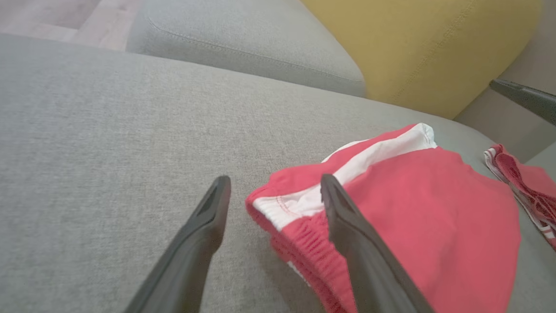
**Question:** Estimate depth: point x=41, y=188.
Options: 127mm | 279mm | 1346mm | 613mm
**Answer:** 127mm

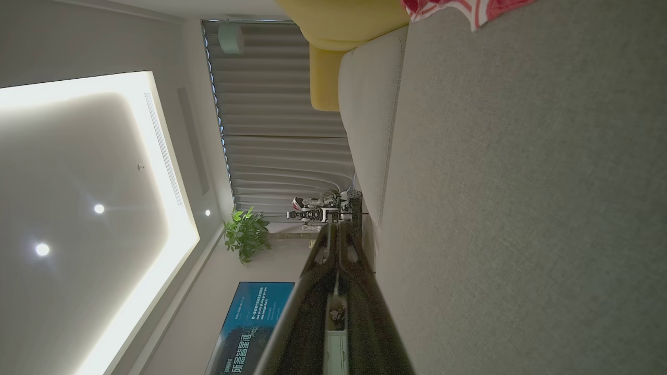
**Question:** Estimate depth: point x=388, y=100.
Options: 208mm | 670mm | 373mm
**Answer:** 670mm

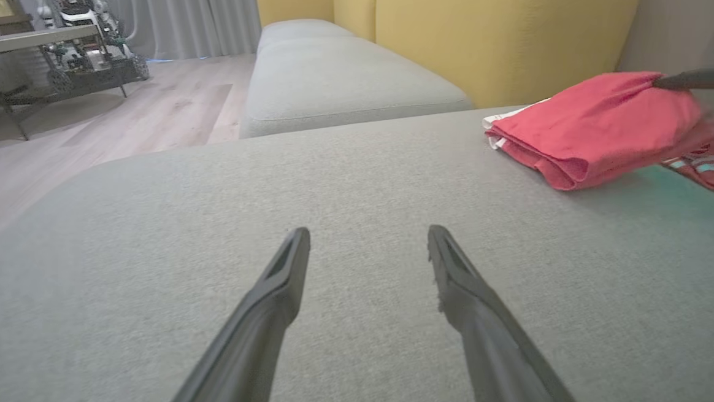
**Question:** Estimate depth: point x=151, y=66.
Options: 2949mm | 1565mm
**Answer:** 2949mm

